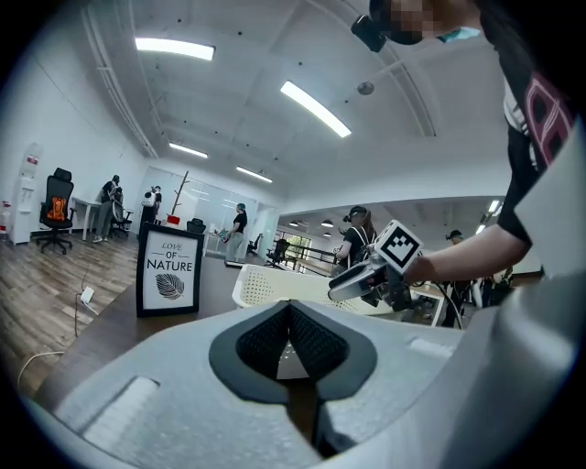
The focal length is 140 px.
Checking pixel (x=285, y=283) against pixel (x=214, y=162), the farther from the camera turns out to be pixel (x=214, y=162).
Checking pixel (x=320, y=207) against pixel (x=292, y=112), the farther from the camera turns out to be pixel (x=320, y=207).
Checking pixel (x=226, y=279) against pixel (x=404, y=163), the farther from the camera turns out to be pixel (x=404, y=163).
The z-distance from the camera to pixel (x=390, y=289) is 0.2 metres.
